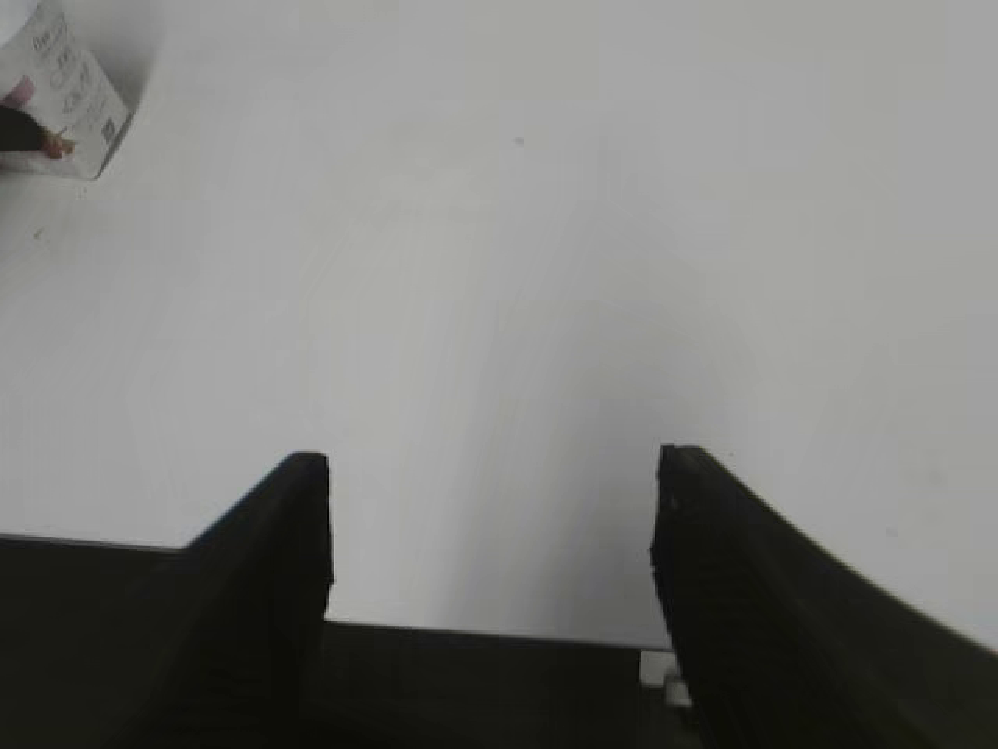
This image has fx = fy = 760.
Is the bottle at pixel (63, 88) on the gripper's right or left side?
left
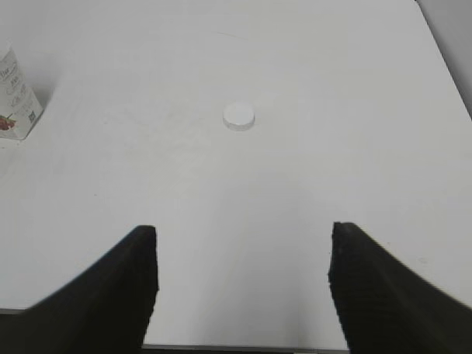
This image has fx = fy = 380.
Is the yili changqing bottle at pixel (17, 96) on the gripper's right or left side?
left
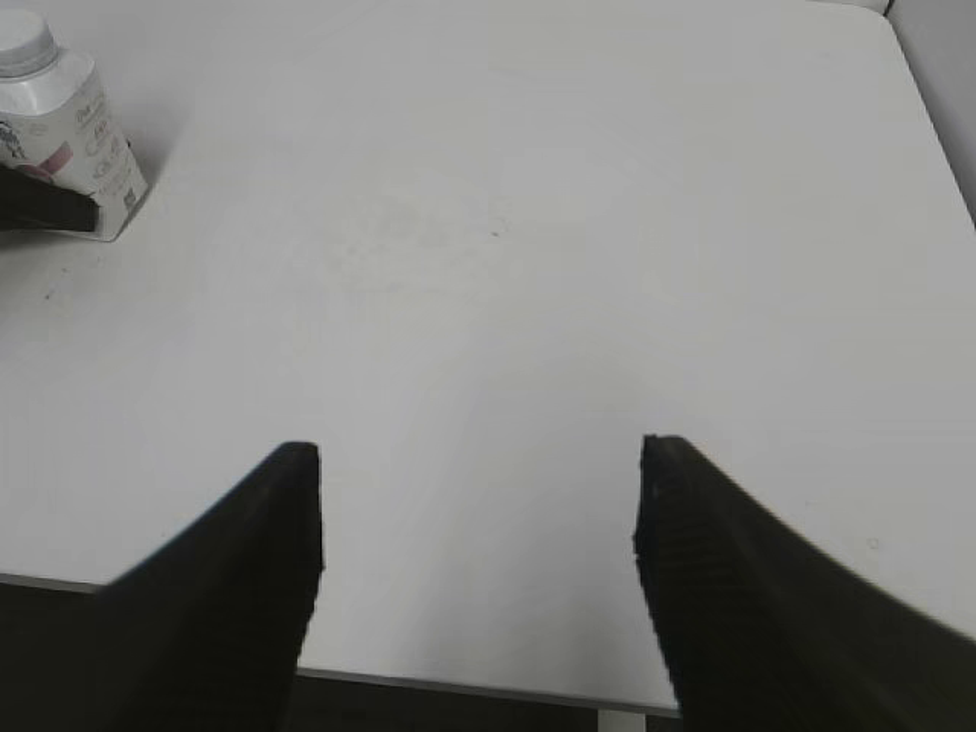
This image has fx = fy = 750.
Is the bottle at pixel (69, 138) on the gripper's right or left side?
left
